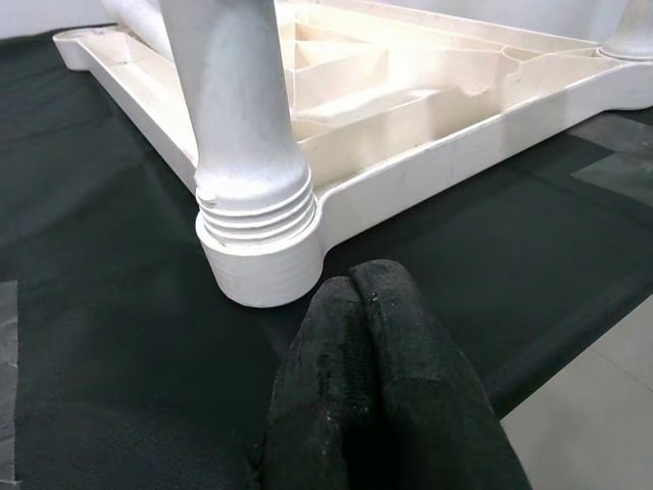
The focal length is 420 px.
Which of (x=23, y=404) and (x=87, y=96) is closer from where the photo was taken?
(x=23, y=404)

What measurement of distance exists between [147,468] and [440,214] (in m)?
0.167

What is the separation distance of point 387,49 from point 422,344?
336mm

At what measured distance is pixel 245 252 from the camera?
14.6cm

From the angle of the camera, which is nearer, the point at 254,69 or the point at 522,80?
the point at 254,69

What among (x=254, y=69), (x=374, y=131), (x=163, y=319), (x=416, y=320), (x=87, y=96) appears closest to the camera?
(x=416, y=320)

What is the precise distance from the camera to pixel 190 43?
111 millimetres

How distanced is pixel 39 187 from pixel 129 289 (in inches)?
5.16

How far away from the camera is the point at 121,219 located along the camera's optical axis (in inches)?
8.90

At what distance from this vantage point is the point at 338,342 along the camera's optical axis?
0.065 m

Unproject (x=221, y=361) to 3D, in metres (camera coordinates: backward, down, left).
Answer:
(-0.153, 0.042, 0.039)

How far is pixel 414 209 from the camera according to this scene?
0.714 ft

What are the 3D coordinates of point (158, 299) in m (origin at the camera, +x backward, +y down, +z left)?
(-0.179, 0.022, 0.073)

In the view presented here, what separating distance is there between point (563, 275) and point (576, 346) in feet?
0.123

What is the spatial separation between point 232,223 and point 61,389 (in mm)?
85

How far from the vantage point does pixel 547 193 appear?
228mm

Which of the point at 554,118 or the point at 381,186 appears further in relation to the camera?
the point at 554,118

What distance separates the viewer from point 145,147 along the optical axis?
29.1cm

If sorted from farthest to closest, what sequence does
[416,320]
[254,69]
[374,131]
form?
[374,131], [254,69], [416,320]

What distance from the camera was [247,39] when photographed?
112 mm

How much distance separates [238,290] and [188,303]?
0.096 feet

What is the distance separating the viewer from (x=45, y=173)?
0.892ft

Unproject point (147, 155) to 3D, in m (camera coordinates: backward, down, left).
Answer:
(-0.282, -0.064, 0.123)
